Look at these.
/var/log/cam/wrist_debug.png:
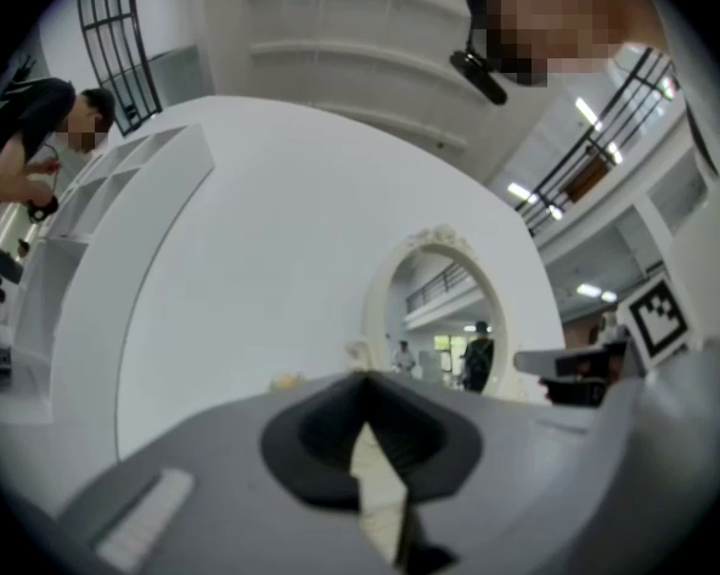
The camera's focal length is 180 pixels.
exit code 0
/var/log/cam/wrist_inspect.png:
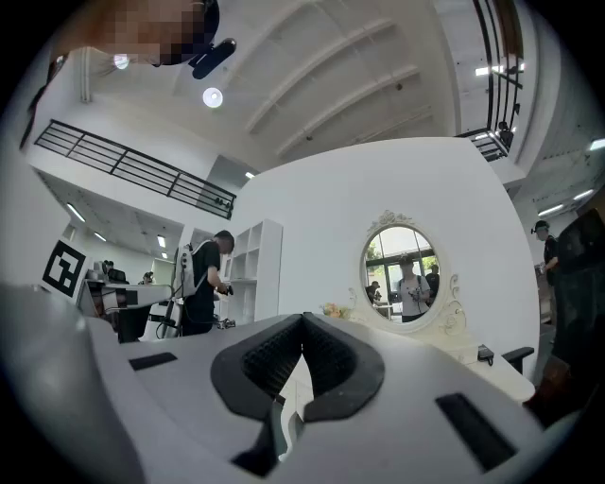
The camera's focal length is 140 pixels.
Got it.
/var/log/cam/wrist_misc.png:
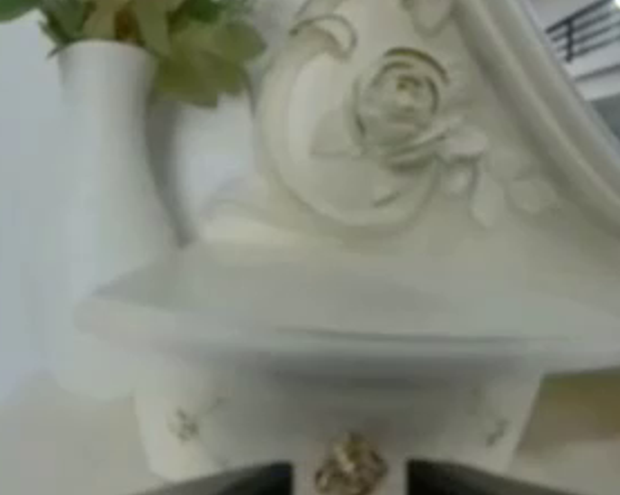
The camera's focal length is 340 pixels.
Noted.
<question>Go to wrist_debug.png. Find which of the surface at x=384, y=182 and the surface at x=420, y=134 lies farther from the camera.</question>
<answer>the surface at x=420, y=134</answer>
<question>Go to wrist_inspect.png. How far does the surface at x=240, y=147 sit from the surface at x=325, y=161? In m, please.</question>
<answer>4.11 m</answer>
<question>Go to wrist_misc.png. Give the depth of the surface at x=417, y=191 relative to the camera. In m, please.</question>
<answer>0.20 m</answer>
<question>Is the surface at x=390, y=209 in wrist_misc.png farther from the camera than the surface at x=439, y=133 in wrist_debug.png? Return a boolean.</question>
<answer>false</answer>
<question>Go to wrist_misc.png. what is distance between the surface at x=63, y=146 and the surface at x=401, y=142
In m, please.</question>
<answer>0.19 m</answer>
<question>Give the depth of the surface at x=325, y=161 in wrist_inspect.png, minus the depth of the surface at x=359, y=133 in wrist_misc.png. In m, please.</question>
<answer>1.25 m</answer>
